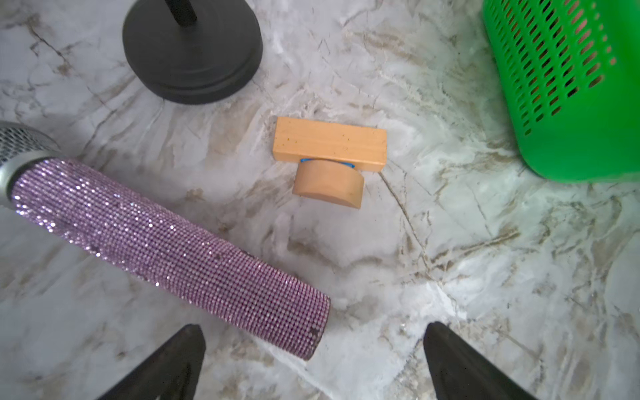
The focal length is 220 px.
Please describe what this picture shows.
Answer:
The picture shows a glittery pink microphone, small wooden blocks, a round black base and a perforated green plastic container on a marble-patterned surface, with two dark gripper fingers at the bottom edge.
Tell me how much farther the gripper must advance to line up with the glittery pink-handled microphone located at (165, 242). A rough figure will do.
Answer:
38 mm
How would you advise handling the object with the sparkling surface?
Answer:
Grip it gently around the handle.
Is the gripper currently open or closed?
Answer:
It is open.
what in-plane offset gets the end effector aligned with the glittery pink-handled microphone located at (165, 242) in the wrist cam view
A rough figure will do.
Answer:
left 82 mm, up 16 mm
